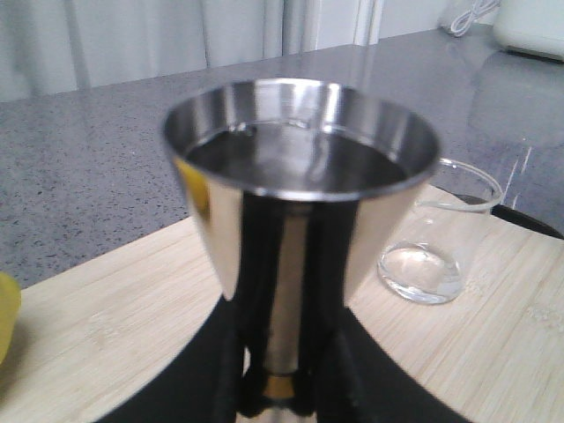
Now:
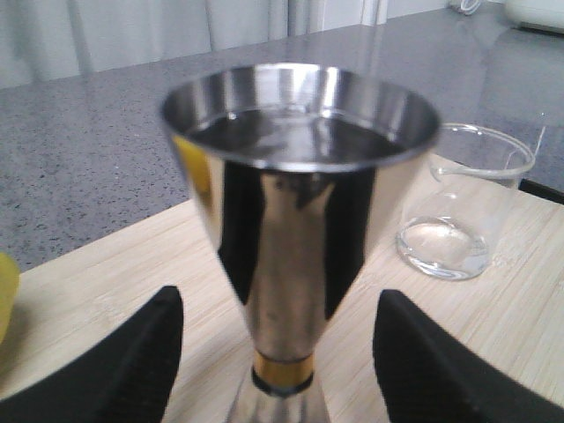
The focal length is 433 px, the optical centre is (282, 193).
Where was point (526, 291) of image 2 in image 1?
[496, 316]
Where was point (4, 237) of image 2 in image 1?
[3, 253]
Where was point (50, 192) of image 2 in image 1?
[47, 209]
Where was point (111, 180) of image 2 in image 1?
[107, 197]
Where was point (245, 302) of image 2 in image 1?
moved
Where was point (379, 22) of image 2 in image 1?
[371, 42]
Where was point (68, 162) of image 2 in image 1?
[65, 179]
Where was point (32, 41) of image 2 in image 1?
[31, 57]
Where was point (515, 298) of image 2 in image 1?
[485, 322]
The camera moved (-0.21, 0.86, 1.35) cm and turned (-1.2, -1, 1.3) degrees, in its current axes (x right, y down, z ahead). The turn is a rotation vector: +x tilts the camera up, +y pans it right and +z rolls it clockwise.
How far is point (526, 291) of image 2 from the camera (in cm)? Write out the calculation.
In image 1: (496, 316)
Lens distortion: small
Corrected for the turn = (496, 316) rotated by (1.2, 1, -1.3) degrees = (507, 302)
Shift in x = 507 - 526 = -19 px
Pixels from centre = 507 - 282 = 225 px
Depth = (focal length * move right - pixels from centre * move ahead) / shift = (433 * (-0.21) - 225 * 1.35) / (-19) = (-90.93 - 303.75) / (-19) = -394.68 / (-19) = 20.8 cm
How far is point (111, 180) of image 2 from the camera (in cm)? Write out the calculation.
In image 1: (107, 197)
Lens distortion: small
Corrected for the turn = (107, 197) rotated by (1.2, 1, -1.3) degrees = (116, 192)
Shift in y = 192 - 180 = 12 px
Pixels from centre = 192 - 193 = -1 px
Depth = (focal length * move down - pixels from centre * move ahead) / shift = (433 * 0.86 - (-1) * 1.35) / 12 = (372.38 - (-1.35)) / 12 = 373.73 / 12 = 31.1 cm
